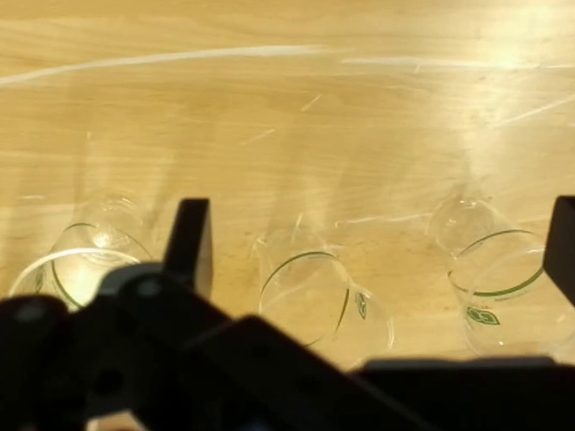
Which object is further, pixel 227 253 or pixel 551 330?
pixel 551 330

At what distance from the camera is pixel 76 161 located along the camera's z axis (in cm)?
42.5

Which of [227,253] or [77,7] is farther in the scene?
[227,253]

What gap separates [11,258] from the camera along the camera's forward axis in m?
0.453

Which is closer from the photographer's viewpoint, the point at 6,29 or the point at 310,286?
the point at 6,29

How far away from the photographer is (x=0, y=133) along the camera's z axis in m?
0.412

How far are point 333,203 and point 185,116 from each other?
0.126m

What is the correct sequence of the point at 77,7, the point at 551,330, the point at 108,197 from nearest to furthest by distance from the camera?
the point at 77,7, the point at 108,197, the point at 551,330

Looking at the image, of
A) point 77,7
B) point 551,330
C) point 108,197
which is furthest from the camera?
point 551,330

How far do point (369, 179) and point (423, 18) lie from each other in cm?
11.9

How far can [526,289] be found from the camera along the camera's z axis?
51.3cm

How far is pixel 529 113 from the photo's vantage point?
45.3 centimetres

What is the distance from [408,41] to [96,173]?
235 millimetres

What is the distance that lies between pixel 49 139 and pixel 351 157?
0.211 meters

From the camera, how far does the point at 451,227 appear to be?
0.484 metres

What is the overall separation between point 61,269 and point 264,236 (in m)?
0.153

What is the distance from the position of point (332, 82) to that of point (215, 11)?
93 mm

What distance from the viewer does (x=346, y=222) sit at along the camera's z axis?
46.7 centimetres

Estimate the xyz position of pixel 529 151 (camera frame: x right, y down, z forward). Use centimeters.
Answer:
(18.4, -4.9, 46.7)

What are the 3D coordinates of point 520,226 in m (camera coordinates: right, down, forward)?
(0.187, 0.009, 0.495)

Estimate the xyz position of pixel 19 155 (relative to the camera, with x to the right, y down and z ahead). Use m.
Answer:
(-0.183, -0.041, 0.420)

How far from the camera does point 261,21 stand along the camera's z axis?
40.1 cm

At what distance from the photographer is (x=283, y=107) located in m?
0.425
